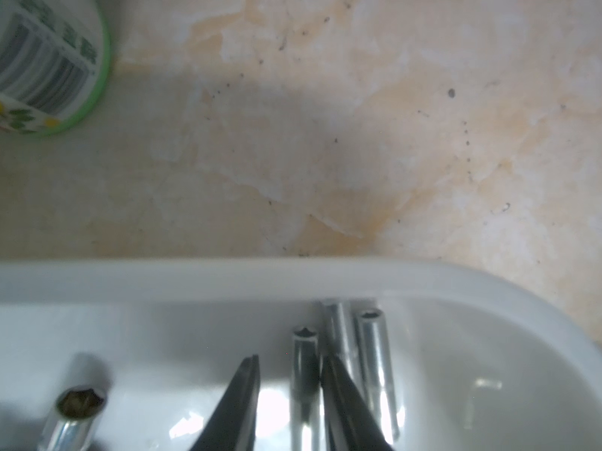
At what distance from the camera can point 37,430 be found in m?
0.098

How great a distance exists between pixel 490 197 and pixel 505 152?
1.9 cm

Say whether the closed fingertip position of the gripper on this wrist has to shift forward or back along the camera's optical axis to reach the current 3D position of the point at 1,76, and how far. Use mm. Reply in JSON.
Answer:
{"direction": "back", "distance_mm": 26}

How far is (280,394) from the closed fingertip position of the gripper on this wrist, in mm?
19

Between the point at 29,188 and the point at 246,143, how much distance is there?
85 mm

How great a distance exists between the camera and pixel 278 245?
4.09 inches

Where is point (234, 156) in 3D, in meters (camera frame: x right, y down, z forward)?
(-0.027, -0.026, 0.101)

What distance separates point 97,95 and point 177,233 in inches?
2.27

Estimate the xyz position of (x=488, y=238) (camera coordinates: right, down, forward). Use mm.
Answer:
(80, 5, 110)

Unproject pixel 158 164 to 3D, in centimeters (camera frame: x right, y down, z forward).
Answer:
(-5.6, -2.3, 9.9)

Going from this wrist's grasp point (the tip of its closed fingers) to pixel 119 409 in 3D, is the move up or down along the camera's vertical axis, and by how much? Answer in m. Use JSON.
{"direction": "down", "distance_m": 0.018}

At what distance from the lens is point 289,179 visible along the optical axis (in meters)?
0.103

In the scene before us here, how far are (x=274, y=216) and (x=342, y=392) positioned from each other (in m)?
0.062

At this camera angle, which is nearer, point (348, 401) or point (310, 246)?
point (348, 401)

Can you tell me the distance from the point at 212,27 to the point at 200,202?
0.064 metres

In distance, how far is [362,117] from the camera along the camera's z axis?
10.4cm

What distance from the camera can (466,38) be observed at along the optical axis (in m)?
0.105

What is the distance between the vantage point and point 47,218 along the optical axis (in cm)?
9.7

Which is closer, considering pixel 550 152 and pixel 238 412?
pixel 238 412

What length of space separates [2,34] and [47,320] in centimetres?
8.9

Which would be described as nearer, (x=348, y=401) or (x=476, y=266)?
(x=348, y=401)

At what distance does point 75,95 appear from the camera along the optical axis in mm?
89

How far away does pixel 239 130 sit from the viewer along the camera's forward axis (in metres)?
0.101

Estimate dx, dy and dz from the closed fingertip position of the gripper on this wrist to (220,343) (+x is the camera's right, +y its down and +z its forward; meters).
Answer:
(-0.031, -0.006, 0.006)

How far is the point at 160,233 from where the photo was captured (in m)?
0.100
